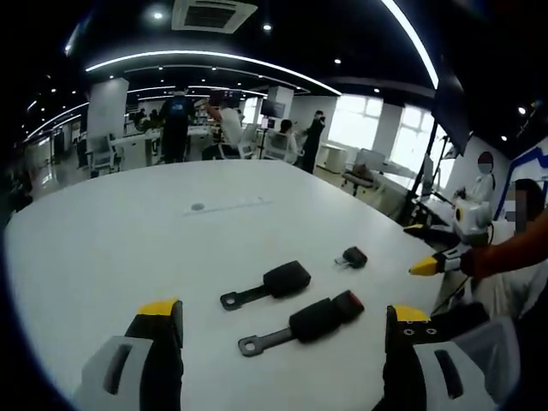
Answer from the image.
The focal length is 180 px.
From where the picture was taken, the point at (367, 337) is about 0.2m away.
Between the point at (181, 104) and the point at (405, 120), the one lying at greater depth is the point at (405, 120).
From where the picture was taken, the point at (312, 141) is about 3.4m away.
The estimated depth of the point at (281, 84) from the camera is 5.0m.
The camera's distance to the point at (416, 187) is greater than its distance to the point at (265, 319) by 0.6m.
Measured in 3D, the distance from the point at (405, 120) to the point at (265, 319) is 5.3m.
